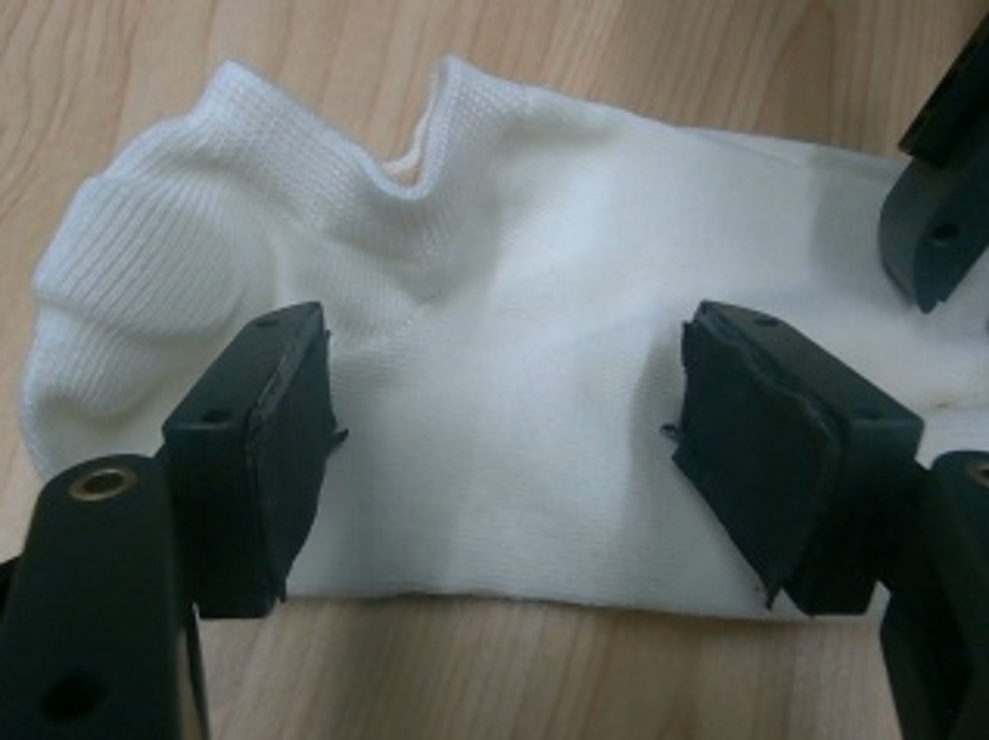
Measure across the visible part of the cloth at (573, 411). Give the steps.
Actual size ≈ 7.6 cm
Endpoints: (564, 597), (590, 103)
Size in the image = √((590 - 564)² + (597 - 103)²) = 495 px
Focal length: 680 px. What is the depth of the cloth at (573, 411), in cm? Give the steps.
Depth = focal length × actual size / size in the image = 680 × 7.6 / 495 = 10.4 cm
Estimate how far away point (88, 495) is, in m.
0.06
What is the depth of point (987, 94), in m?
0.09
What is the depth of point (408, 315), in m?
0.10
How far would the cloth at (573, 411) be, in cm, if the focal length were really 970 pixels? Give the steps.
Depth = focal length × actual size / size in the image = 970 × 7.6 / 495 = 14.9 cm
